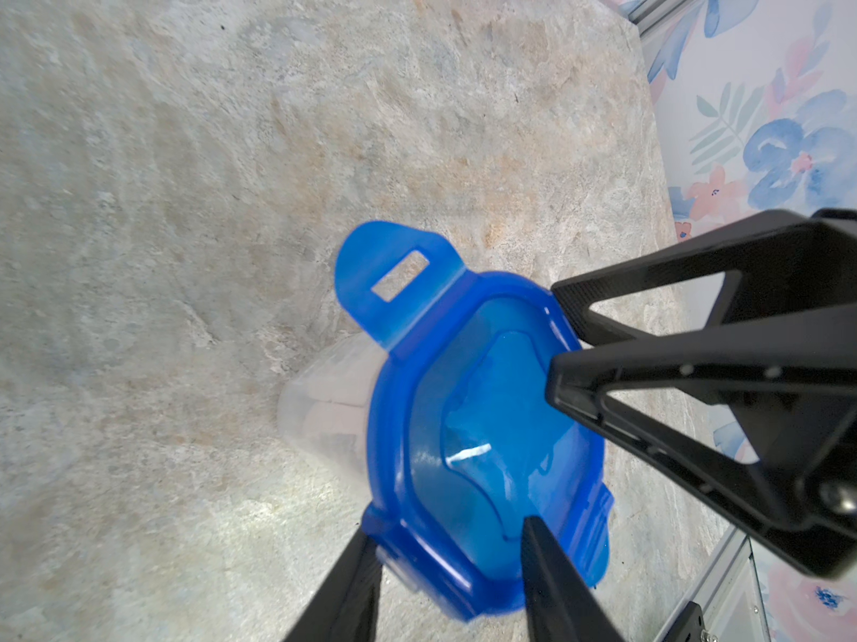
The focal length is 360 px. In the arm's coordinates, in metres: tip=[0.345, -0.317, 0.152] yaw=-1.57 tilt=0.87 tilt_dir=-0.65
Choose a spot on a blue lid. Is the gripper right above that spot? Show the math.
Blue lid: pixel (480, 422)
Spot straight below the gripper: (453, 530)
Error right in the image ≈ 0.007 m
Error up in the image ≈ 0.026 m
Image right, in the arm's axes = (cos(yaw), sin(yaw)) = (cos(-1.57), sin(-1.57)) = (0.001, -1.000)
Image up, in the arm's axes = (-sin(yaw), cos(yaw)) = (1.000, 0.001)
Move = error right * image right + error up * image up = 0.007 * (0.001, -1.000) + 0.026 * (1.000, 0.001) = (0.026, -0.007) m
New position = tip + move = (0.345, -0.317) + (0.026, -0.007) = (0.371, -0.324) m
Length of the move = sqrt(0.026^2 + (-0.007)^2) = 0.027 m
Lined up (within 0.02 m)? 0.027 >= 0.02, so no
